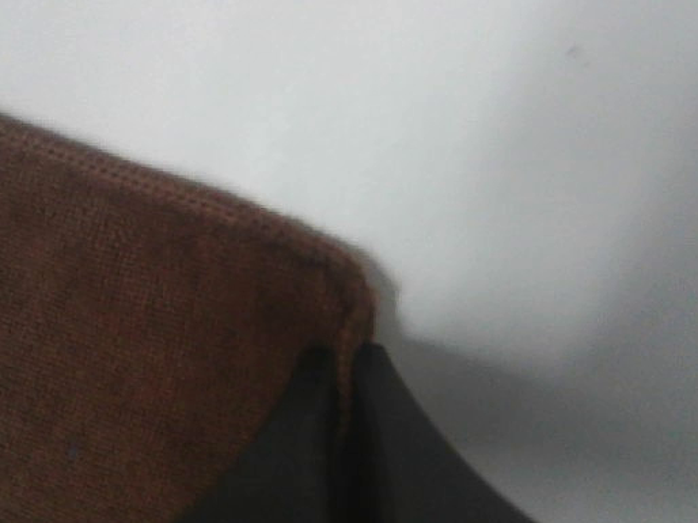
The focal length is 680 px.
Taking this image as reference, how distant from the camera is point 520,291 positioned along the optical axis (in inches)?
4.89

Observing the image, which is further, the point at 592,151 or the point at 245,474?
the point at 592,151

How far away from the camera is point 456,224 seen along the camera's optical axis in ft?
0.412

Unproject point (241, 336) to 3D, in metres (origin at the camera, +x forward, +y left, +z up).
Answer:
(0.133, 0.021, -0.014)

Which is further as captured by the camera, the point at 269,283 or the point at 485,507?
the point at 269,283

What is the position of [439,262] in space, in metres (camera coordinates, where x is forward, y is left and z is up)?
(0.127, -0.017, 0.000)

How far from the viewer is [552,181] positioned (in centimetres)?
12.0

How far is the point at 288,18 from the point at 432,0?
2.6cm

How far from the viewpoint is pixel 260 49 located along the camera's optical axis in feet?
0.405

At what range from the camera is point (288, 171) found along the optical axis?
0.129 meters

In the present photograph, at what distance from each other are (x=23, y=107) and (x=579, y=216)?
109 mm

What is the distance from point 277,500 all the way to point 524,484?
67 mm

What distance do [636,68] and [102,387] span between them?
0.377 ft

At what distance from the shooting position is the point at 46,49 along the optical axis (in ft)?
0.436

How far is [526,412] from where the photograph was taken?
0.125 m

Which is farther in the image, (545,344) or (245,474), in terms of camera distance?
(545,344)

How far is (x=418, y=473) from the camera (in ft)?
0.264

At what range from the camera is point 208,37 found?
0.410 feet

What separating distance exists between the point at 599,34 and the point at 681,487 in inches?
3.07

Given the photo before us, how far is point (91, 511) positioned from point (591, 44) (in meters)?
0.130

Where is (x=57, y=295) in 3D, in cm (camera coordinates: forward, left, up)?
(13.6, 5.8, -0.7)
